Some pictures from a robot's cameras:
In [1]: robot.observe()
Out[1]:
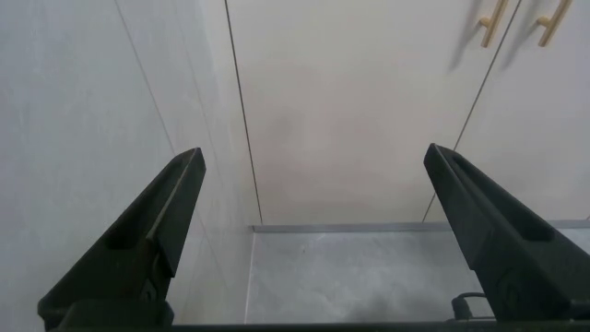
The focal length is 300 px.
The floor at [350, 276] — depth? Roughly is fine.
74 cm
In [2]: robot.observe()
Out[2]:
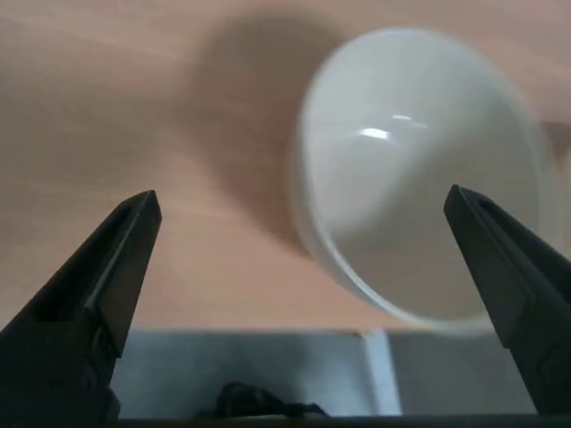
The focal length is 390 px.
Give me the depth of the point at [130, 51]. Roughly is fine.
20 cm
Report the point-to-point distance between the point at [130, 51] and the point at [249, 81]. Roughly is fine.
7 cm
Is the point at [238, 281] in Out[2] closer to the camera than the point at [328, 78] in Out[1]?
yes
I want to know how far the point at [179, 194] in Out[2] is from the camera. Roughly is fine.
21 cm
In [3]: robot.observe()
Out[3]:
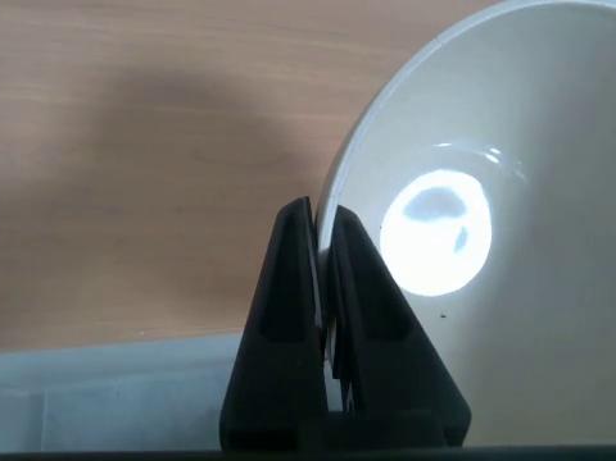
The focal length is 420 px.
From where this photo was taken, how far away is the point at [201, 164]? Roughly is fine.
26 cm
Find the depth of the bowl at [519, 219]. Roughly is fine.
18 cm
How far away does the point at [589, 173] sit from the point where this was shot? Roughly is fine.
17 cm
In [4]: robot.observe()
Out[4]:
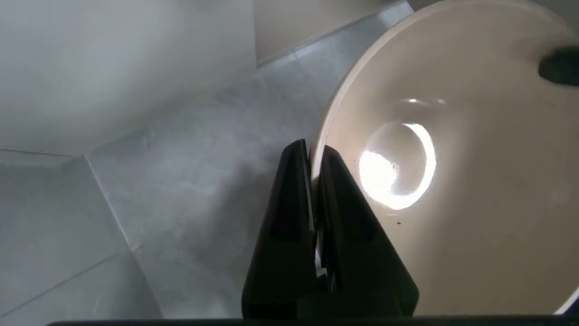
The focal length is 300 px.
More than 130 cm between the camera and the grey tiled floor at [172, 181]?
no
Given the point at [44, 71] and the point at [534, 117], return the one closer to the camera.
the point at [534, 117]
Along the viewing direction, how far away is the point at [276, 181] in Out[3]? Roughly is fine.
27 cm
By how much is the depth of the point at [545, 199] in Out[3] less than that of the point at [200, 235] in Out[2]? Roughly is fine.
3 cm
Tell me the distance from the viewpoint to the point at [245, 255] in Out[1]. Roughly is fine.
70 cm
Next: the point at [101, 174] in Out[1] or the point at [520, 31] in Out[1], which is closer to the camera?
the point at [101, 174] in Out[1]
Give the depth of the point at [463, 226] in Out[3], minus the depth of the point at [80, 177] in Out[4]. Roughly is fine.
-43 cm
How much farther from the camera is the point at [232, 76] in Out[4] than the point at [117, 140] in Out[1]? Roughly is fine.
36 cm
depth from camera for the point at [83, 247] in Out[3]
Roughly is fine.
22 cm
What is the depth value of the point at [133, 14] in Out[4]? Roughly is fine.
30 cm
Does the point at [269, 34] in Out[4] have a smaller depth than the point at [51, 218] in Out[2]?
no
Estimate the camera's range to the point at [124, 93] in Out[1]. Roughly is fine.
23 cm
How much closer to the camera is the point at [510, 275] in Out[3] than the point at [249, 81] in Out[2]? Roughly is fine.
4 cm
